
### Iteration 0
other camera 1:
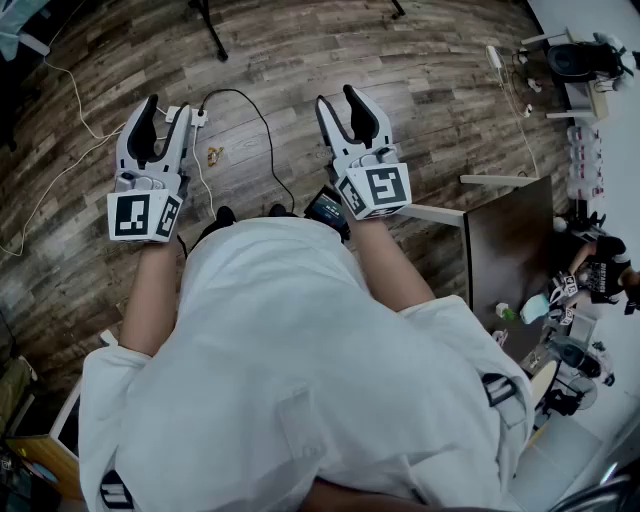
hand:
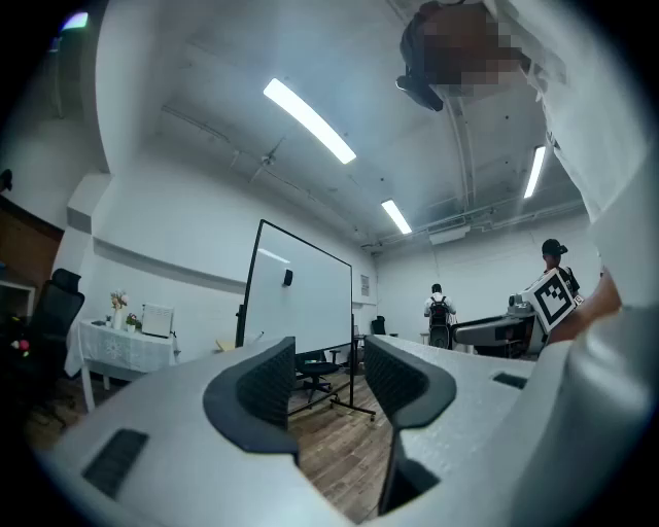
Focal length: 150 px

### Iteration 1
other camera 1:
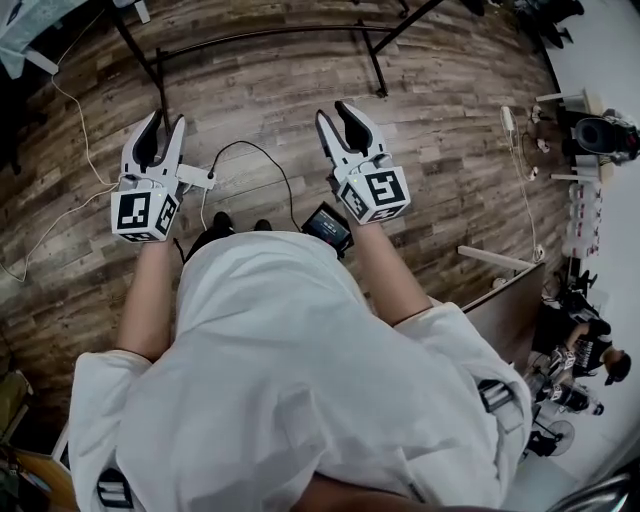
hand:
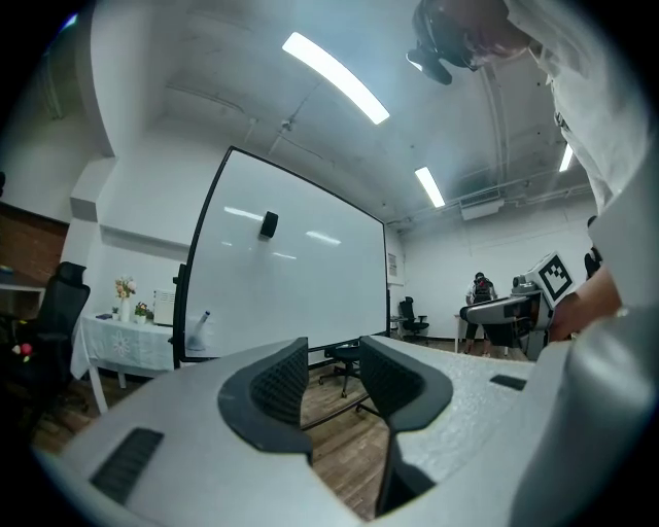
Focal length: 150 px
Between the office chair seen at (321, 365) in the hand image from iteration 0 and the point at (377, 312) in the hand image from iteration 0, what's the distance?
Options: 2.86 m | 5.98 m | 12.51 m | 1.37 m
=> 2.86 m
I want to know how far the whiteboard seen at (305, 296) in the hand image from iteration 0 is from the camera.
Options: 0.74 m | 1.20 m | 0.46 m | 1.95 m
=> 1.20 m
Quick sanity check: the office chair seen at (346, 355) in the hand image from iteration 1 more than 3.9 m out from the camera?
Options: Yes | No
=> No
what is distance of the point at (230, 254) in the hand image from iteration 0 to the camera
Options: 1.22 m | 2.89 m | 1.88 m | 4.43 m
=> 1.88 m
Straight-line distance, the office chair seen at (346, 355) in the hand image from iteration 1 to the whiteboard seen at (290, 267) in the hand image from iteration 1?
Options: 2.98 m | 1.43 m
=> 1.43 m
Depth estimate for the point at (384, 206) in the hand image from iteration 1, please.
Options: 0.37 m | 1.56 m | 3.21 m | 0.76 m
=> 3.21 m
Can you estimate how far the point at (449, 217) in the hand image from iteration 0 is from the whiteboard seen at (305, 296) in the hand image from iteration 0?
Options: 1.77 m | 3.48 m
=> 3.48 m
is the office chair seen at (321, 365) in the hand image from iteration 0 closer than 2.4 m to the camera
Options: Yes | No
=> Yes
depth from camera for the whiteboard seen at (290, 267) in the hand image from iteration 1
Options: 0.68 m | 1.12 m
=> 0.68 m
